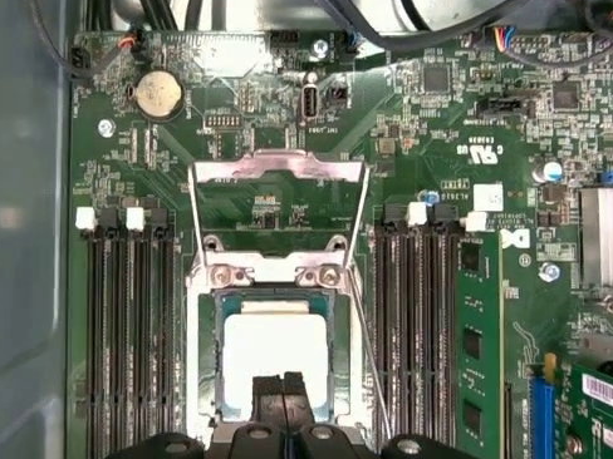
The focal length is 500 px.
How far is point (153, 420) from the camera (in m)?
0.21
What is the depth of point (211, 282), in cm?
21.1
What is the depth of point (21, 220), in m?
0.18
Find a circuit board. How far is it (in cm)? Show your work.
Position in the image: (475, 149)
Opposite edges: (68, 249), (583, 263)
Size in pixels = √((583 - 68)² + (263 - 249)²) = 515 px
True size ≈ 22.6 cm
Depth = focal length · true size / size in pixels = 500 · 22.6 / 515 = 21.9 cm
